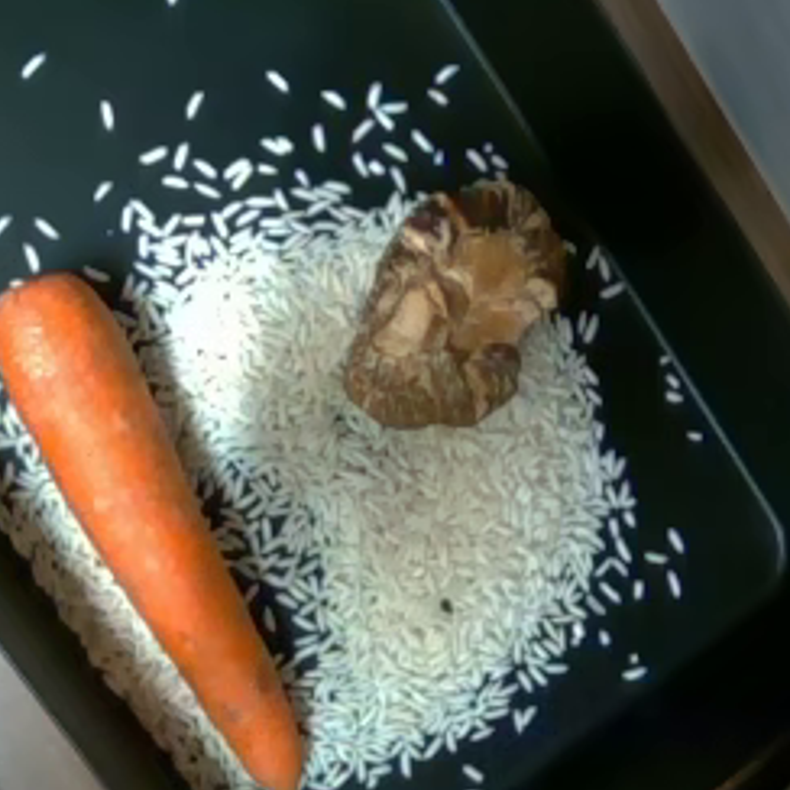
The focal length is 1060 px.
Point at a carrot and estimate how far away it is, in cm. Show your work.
Pixel: (66, 357)
Edge pixels: (108, 565), (203, 517)
Size in pixels = sqrt((203 - 108)**2 + (565 - 517)**2) = 106 px
Real size ~ 2.4 cm
Distance from the camera = focal length * real size / size in pixels = 1060 * 2.4 / 106 = 24.0 cm
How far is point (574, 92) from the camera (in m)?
0.250
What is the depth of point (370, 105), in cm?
26.0
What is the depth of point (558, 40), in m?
0.244
